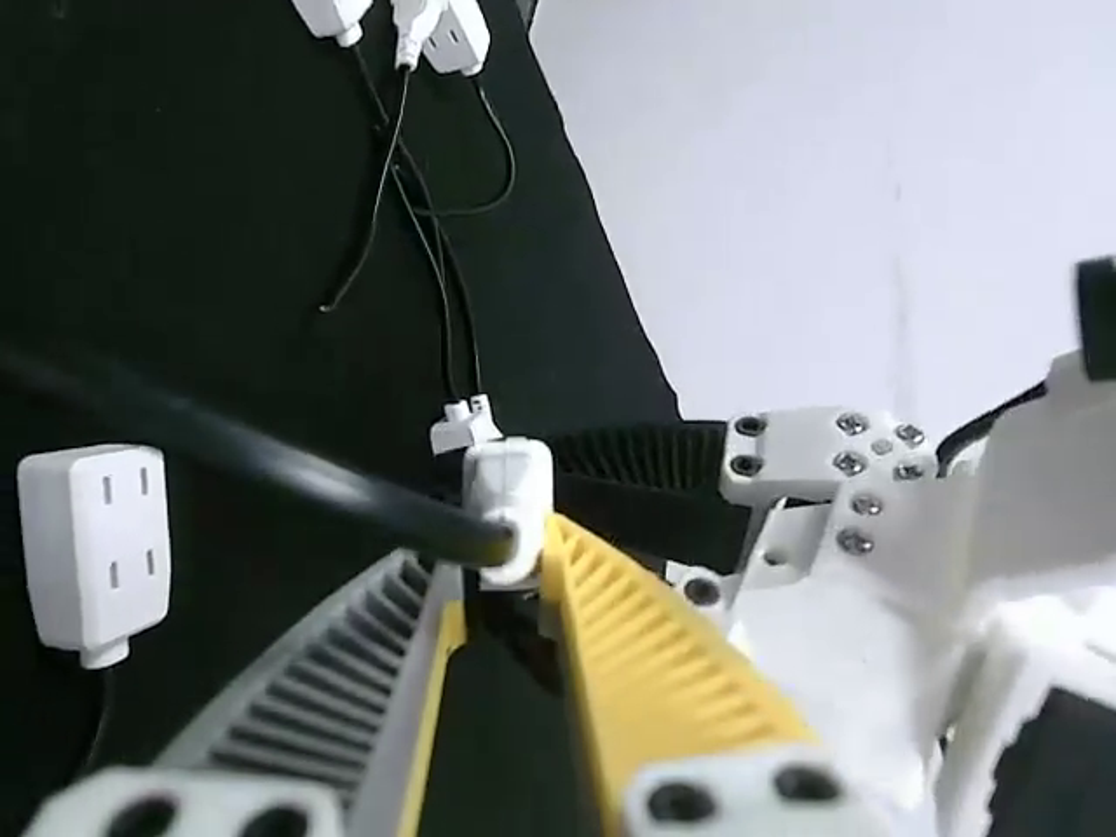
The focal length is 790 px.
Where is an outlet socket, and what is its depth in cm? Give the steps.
Position in the image: (96, 546)
Endpoints: (89, 447), (104, 666)
Size in pixels = sqrt((104 - 89)^2 + (666 - 447)^2) = 220 px
Real size: about 5.7 cm
Depth = focal length * real size / size in pixels = 790 * 5.7 / 220 = 20.5 cm
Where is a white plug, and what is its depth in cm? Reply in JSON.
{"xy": [508, 494], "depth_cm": 11.9}
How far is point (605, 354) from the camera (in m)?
0.553
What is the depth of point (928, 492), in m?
0.134
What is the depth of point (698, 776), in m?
0.075
